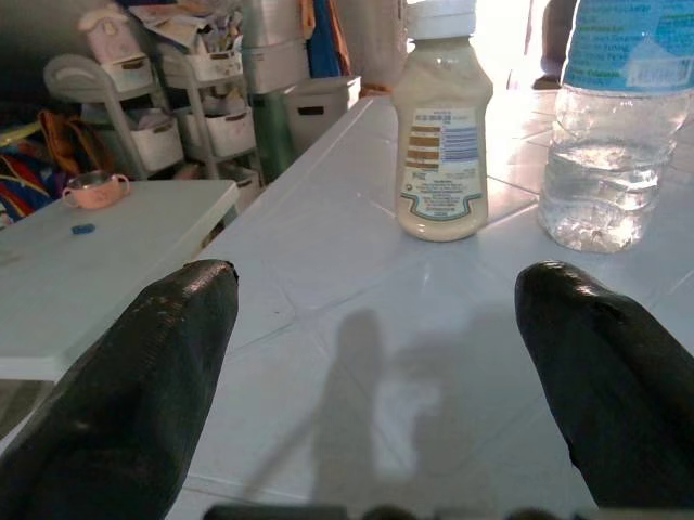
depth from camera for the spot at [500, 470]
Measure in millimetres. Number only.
150
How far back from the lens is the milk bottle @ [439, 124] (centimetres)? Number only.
25.4
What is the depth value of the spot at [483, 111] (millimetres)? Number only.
256
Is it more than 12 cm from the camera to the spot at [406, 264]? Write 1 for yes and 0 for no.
1
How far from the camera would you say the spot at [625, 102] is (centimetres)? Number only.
22.1
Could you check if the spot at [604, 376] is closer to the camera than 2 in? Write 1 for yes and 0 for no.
0
